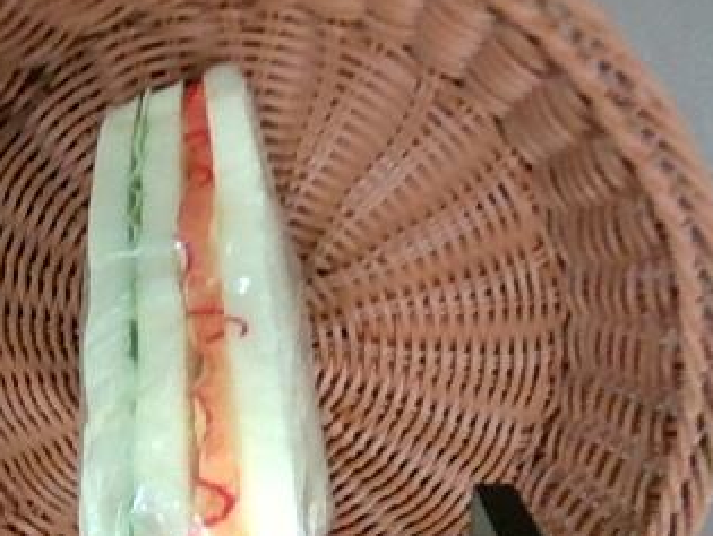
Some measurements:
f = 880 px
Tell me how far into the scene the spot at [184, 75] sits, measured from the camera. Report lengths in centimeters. 27.6 cm
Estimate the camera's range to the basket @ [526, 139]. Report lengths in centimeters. 27.4 cm
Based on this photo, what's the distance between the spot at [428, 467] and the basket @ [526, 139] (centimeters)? 11.8 cm
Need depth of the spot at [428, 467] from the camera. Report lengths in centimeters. 31.0 cm
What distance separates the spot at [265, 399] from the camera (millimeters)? 209 mm
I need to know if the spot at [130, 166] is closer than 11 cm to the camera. nope
